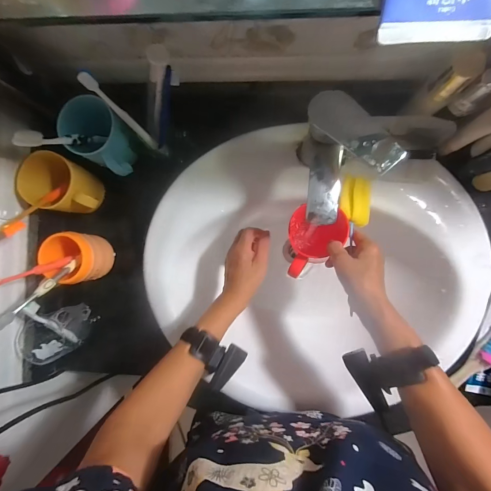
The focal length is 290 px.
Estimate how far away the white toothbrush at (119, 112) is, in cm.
41.3
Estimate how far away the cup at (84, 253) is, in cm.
47.5
